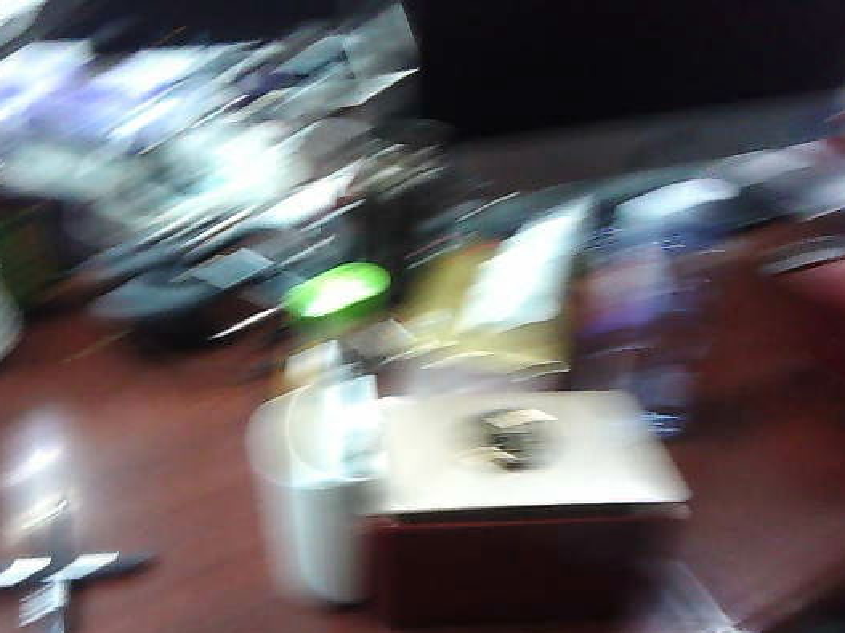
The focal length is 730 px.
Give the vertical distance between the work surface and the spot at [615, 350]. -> 6.3 cm.
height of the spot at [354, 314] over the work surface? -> 6.3 cm.
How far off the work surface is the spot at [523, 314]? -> 9.9 cm.
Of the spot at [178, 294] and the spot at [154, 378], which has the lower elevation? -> The spot at [154, 378].
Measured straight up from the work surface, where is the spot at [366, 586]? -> 2.0 cm.
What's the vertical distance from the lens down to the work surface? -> 34.8 cm.
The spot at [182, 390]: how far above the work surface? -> 0.0 cm.
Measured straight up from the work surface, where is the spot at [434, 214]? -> 9.4 cm.
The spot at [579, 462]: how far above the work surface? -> 8.9 cm.
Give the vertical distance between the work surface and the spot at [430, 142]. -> 14.2 cm.
